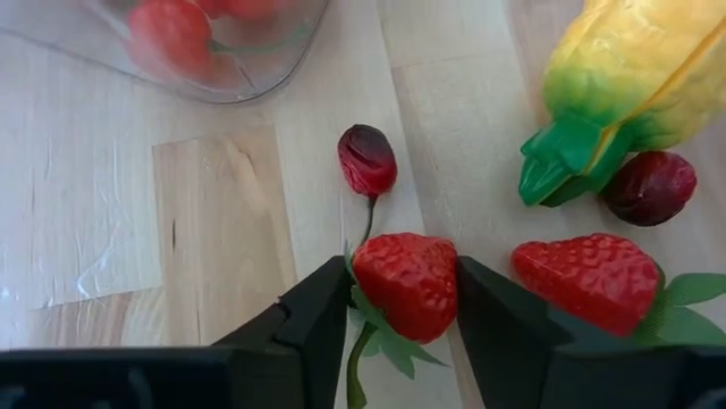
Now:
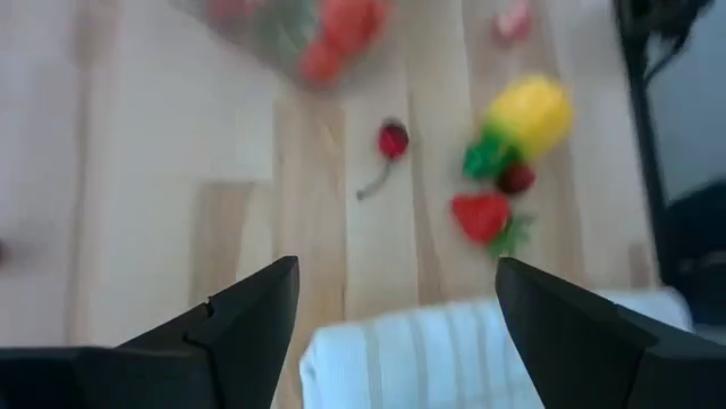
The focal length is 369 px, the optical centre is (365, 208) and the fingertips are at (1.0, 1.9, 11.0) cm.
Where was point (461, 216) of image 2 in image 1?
[543, 283]
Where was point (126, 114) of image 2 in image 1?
out of view
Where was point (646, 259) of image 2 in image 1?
out of view
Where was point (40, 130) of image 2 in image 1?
out of view
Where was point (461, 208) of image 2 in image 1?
[538, 268]
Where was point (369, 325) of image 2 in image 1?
out of view
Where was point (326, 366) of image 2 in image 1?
out of view
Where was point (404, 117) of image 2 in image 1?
[390, 113]
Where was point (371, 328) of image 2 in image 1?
out of view
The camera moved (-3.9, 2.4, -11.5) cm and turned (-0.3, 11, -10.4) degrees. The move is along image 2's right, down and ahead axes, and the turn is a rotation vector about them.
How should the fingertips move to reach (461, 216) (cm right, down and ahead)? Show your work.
Match in image 1: (543, 283)
Lens distortion: small
Without the rotation = (543, 283) rotated by (0.3, -11, 10.4) degrees = (448, 299)
Disparity in y = 299 - 216 = 83 px
Pixels from centre = 299 - 208 = 91 px
Depth = (focal length * move down - pixels from centre * move ahead) / disparity = (369 * 2.4 - 91 * (-11.5)) / 83 = (885.6 - (-1046.5)) / 83 = 1932.1 / 83 = 23.3 cm
Right of the camera = (x - centre x) * depth / focal length = (461 - 365) * 23.3 / 369 = 6.1 cm
Down from the camera = (y - centre y) * depth / focal length = (216 - 208) * 23.3 / 369 = 0.5 cm
From the fingertips = (right, down, depth) - fingertips = (6.1, 0.5, 23.3) - (1.0, 1.9, 11.0) = (5.1, -1.4, 12.3) cm
Between the fingers? no
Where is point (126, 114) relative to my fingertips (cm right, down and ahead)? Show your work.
Match in image 1: out of view, so can't triangulate
Depth ≈ 20.5 cm
Right of the camera ≈ -13.5 cm
Down from the camera ≈ -5.3 cm
From the fingertips = (right, down, depth) - fingertips = (-13.5, -5.3, 20.5) - (1.0, 1.9, 11.0) = (-14.5, -7.2, 9.5) cm
Between the fingers? no
